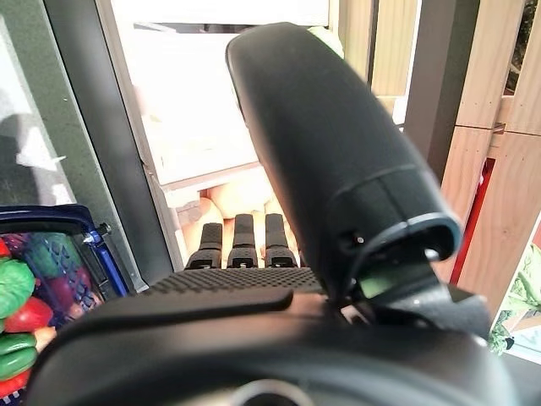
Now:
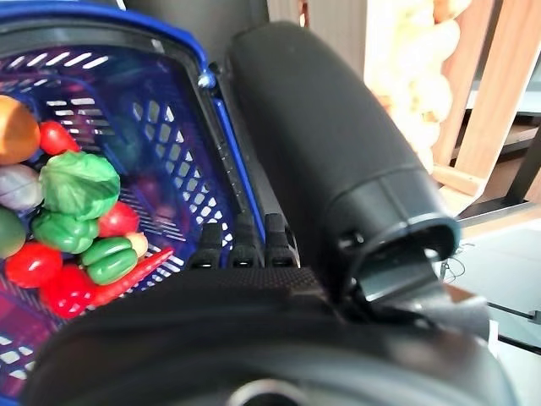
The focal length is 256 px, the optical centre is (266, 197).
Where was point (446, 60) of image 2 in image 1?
hidden
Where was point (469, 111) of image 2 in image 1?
hidden
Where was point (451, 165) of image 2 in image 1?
hidden
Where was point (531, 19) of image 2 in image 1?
hidden
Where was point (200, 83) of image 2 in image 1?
[85, 241]
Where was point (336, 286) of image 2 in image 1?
on the gripper
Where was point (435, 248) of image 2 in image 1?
on the gripper
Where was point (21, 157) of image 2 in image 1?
out of view
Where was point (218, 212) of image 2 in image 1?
hidden
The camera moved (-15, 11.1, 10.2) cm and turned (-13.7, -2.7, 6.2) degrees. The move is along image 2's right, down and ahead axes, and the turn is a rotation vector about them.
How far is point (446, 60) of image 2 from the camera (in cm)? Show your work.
In image 1: hidden, so can't triangulate
Depth ≈ 44.8 cm
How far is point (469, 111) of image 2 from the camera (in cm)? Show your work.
In image 1: hidden, so can't triangulate
Depth ≈ 46.1 cm
